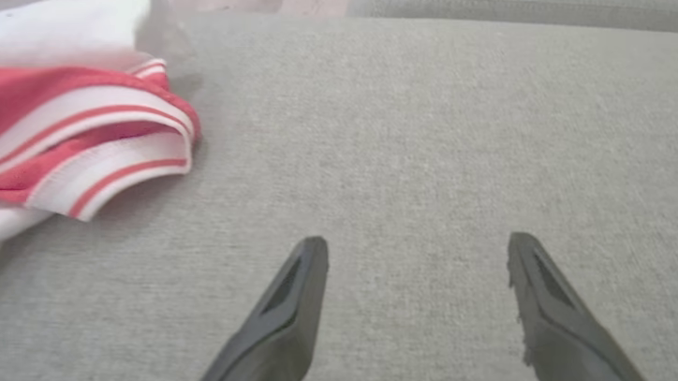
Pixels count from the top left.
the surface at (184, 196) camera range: 209 mm
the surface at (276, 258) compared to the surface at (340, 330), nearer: The surface at (340, 330)
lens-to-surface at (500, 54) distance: 297 mm
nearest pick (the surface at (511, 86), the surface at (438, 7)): The surface at (511, 86)
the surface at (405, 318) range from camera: 155 mm
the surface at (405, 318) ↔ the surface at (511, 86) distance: 169 mm
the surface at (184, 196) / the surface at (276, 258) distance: 57 mm
